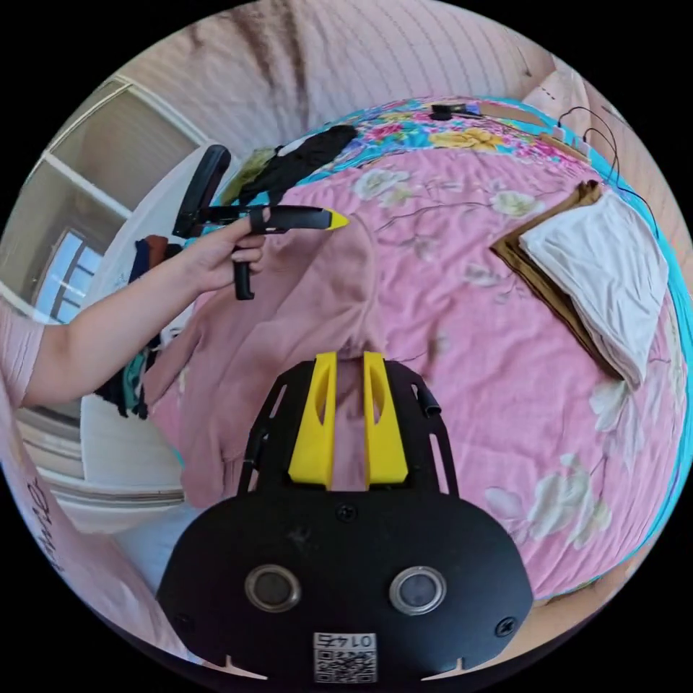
* **depth order the spot at pixel 188,356 vs the spot at pixel 253,259 - farther:** spot at pixel 188,356
* **the spot at pixel 216,481 to the spot at pixel 457,229 depth separation (cm):** 4.1
* **the spot at pixel 188,356–the spot at pixel 499,260 distance (cm):** 65.9
* **the spot at pixel 228,310 distance to camera (cm):** 39.6
* **the spot at pixel 499,260 depth from viewpoint (cm):** 20.0
* **the spot at pixel 432,258 distance from lens (cm):** 23.9
